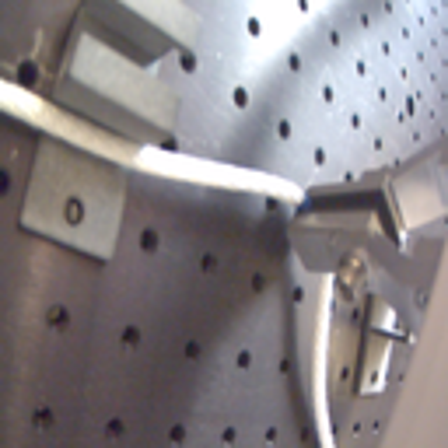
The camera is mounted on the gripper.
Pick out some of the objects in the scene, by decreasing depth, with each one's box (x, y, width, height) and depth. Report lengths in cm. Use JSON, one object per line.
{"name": "small metal plate", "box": [357, 298, 39, 98], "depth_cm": 19.7}
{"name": "small metal plate", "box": [21, 136, 105, 123], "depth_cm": 10.5}
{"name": "gray metal bracket", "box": [21, 0, 179, 259], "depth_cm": 10.5}

